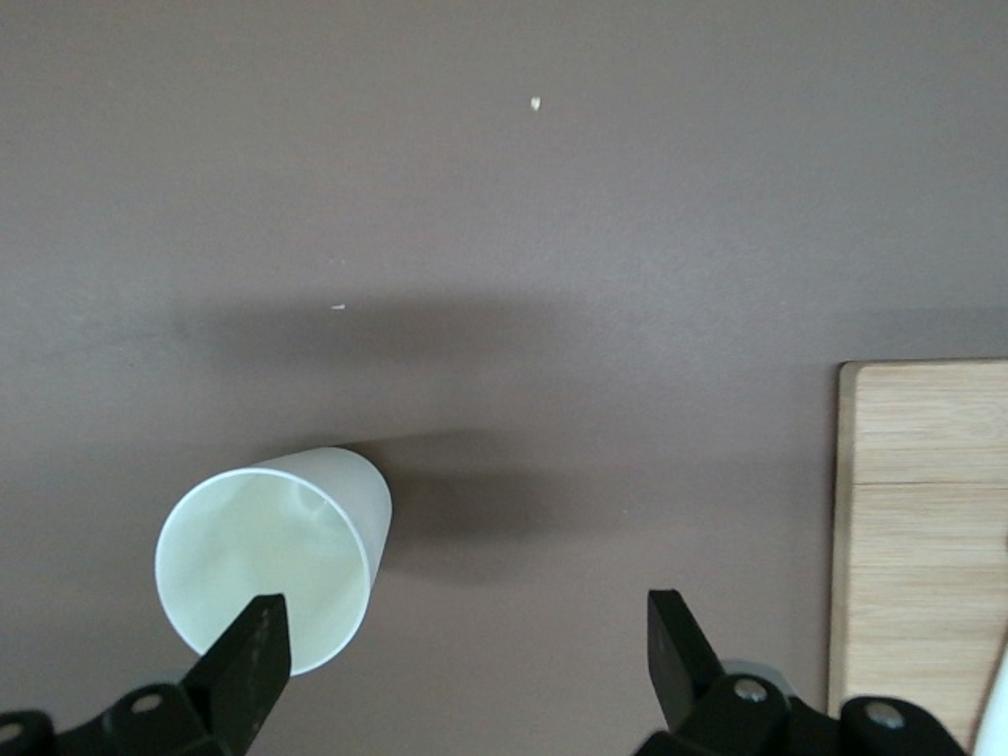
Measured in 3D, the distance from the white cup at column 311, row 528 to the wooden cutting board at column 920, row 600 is 280 millimetres.
